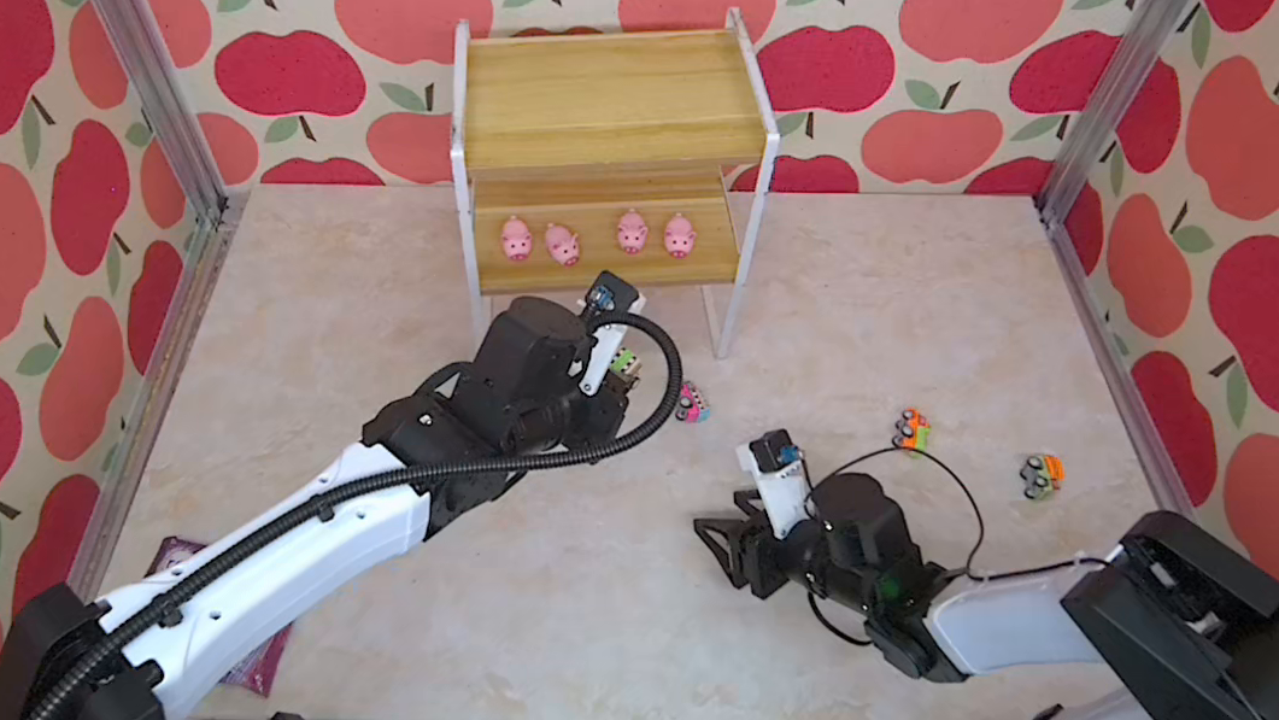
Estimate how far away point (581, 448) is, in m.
0.716
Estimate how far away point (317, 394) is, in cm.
104.6
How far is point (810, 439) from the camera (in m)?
0.997
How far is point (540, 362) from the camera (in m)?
0.599
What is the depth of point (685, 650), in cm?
85.4
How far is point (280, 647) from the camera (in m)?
0.847
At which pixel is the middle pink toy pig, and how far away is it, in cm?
(563, 246), 93.6 cm
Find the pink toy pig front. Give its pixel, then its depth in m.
(679, 234), 0.950 m
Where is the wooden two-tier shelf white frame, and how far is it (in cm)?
(587, 161), 80.2 cm
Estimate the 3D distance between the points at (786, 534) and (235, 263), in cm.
79.1
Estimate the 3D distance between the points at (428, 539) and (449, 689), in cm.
34.2
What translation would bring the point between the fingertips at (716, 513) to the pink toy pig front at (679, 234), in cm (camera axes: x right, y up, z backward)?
-3.4, 28.9, -4.3
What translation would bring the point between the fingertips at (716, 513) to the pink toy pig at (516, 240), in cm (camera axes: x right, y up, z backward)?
-20.9, 28.2, -3.6
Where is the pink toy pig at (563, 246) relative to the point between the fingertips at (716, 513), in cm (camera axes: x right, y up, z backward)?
-15.8, 27.5, -2.9
